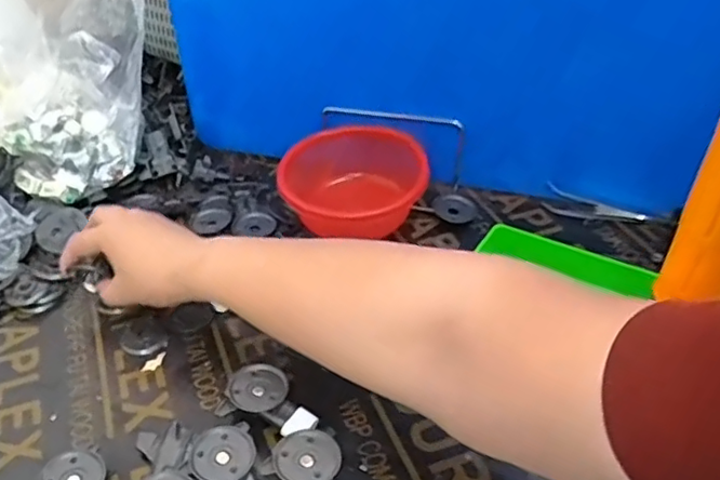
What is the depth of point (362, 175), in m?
0.597
